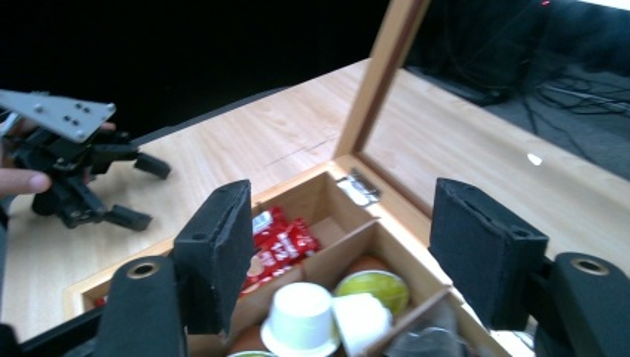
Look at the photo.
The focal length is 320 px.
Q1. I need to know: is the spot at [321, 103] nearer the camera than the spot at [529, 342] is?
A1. No.

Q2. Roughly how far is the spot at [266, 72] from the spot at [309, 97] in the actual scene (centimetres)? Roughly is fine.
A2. Approximately 83 cm.

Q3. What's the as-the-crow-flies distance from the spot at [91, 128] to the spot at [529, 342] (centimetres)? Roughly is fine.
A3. Approximately 39 cm.

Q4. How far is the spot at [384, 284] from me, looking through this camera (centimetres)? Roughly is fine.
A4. Approximately 23 cm.

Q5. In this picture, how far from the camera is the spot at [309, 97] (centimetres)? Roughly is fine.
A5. Approximately 52 cm.

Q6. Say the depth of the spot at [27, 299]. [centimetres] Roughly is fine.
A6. Approximately 30 cm.

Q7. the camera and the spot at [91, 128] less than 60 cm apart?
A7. Yes.

